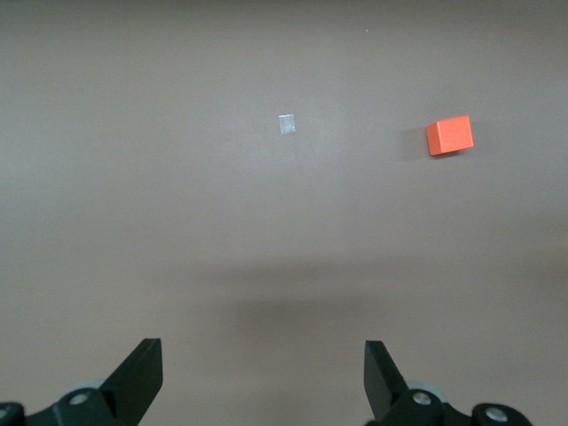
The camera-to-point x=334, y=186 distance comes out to 575 mm.
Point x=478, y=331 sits 586 mm from the camera.
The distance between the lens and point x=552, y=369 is 587 mm.
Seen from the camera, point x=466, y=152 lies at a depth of 561 mm.
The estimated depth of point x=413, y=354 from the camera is 594 mm.
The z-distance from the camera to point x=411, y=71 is 554 mm.
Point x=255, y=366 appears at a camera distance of 608 mm.
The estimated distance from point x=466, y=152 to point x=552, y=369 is 403 mm.
